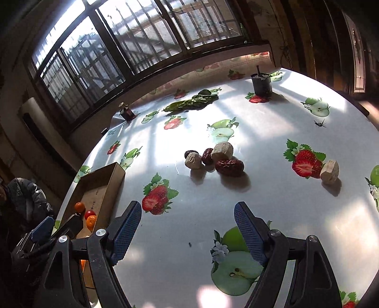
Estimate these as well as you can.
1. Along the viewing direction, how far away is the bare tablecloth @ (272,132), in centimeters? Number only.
24.3
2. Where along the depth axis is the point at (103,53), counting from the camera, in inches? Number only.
39.5
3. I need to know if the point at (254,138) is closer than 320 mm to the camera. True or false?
True.
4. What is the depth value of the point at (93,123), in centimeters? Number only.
145.5
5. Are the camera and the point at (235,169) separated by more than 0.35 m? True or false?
False.
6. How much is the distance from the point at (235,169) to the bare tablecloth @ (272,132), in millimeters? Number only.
122
